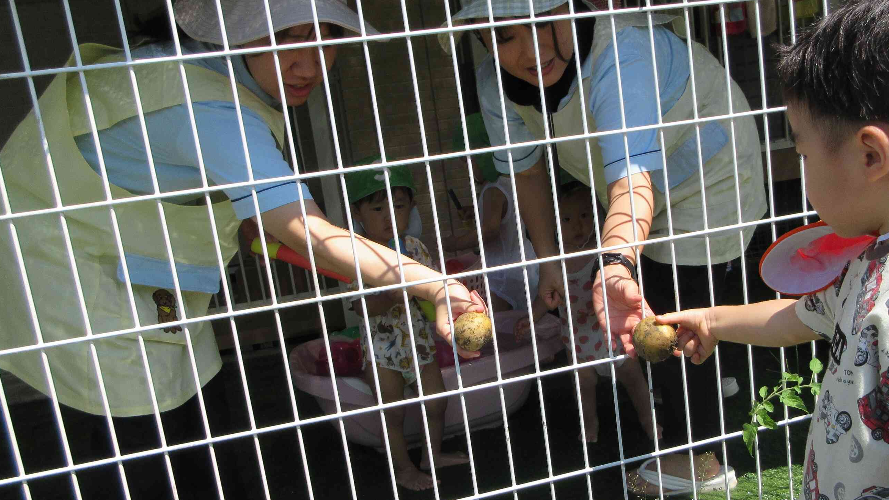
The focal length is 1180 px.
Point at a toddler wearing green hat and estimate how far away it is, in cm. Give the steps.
Pixel: (392, 321)
Opposite edges: (376, 157), (421, 489)
Size in pixels = sqrt((421 - 376)**2 + (489 - 157)**2) = 335 px
Real size ~ 79.5 cm
Distance = focal length * real size / size in pixels = 1180 * 79.5 / 335 = 280.0 cm
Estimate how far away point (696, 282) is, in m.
2.434
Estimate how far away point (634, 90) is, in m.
2.021
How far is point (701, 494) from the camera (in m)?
2.534
